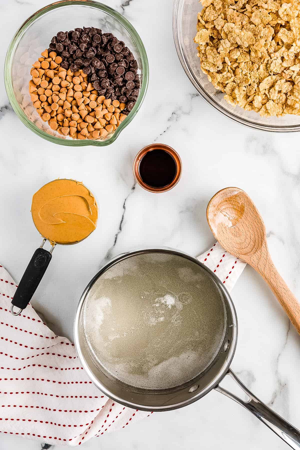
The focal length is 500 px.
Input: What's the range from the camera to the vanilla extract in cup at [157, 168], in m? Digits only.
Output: 0.639
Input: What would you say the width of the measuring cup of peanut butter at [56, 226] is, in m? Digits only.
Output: 0.068
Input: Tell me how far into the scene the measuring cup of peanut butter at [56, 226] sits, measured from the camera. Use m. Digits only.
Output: 0.626
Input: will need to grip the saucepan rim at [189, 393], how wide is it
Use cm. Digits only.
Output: 18.4
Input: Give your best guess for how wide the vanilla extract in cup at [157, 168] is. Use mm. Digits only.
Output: 63
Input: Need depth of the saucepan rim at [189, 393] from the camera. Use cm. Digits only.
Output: 56.7
